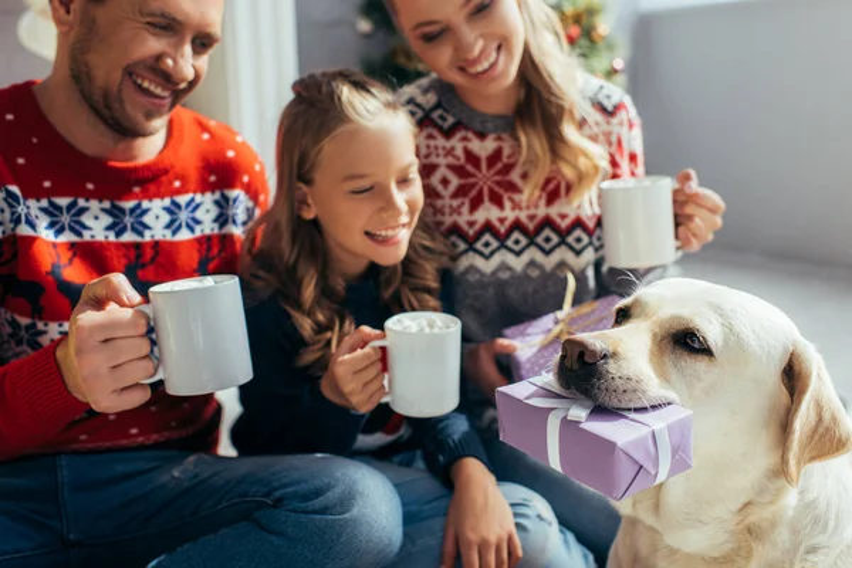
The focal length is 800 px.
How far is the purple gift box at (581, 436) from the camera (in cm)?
84.4
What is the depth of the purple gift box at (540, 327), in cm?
139.2
